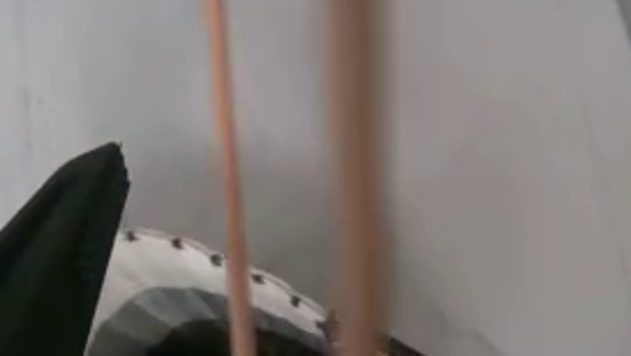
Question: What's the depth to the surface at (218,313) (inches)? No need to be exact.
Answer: The surface at (218,313) sits about 31 in away.

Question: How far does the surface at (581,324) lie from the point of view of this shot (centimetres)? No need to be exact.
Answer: I'd estimate 105 cm.

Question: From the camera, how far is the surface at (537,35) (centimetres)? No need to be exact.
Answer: 116 cm or so.

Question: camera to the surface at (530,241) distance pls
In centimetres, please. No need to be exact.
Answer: Roughly 108 cm.

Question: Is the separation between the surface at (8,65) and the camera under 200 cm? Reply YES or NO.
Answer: YES

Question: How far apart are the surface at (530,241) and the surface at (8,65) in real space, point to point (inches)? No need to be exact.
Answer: Roughly 31 in in a straight line.

